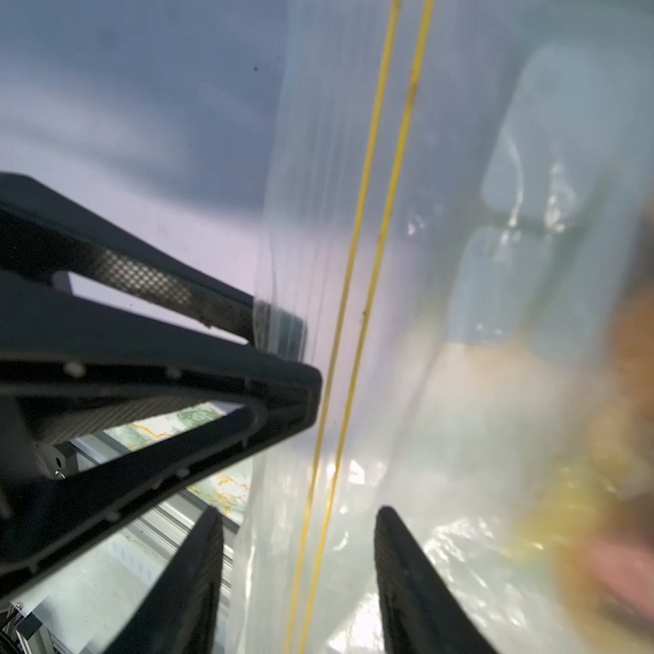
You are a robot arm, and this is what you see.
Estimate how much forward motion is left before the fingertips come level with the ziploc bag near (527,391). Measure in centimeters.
3.9

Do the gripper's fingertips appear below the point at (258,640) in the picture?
no

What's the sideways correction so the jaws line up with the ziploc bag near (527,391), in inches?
right by 3.1

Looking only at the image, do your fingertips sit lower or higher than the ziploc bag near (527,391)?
lower

